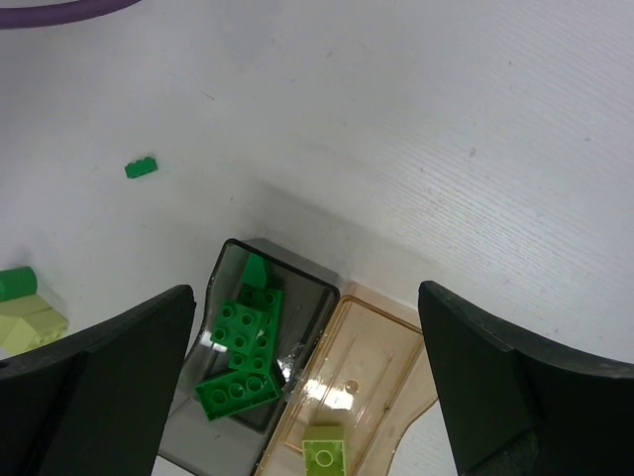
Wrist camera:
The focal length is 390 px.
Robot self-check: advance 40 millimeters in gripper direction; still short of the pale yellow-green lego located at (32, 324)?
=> Yes
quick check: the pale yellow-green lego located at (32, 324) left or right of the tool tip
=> left
